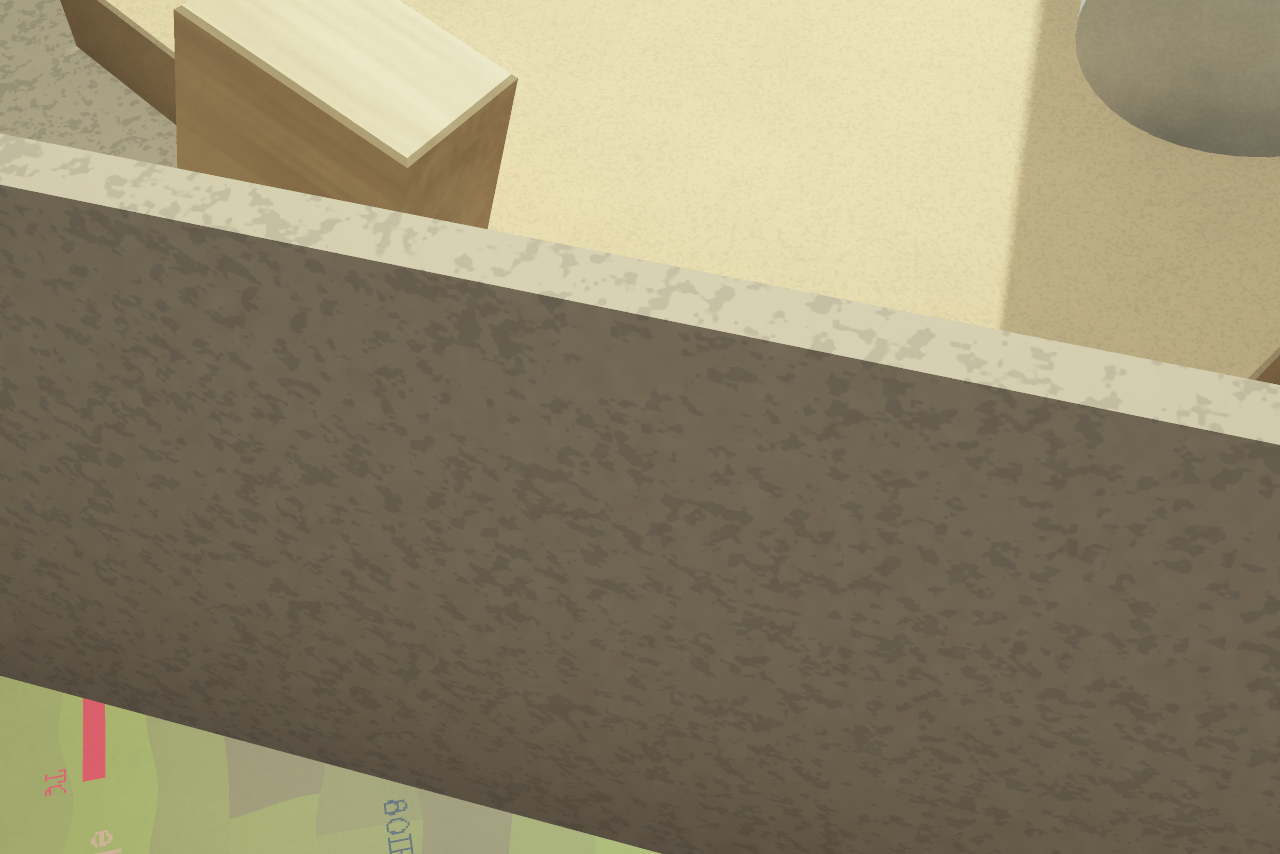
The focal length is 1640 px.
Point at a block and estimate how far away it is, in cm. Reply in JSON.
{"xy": [341, 104], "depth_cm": 24.0}
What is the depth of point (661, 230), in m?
0.291
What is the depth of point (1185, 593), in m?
0.162
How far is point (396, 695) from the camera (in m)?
0.231
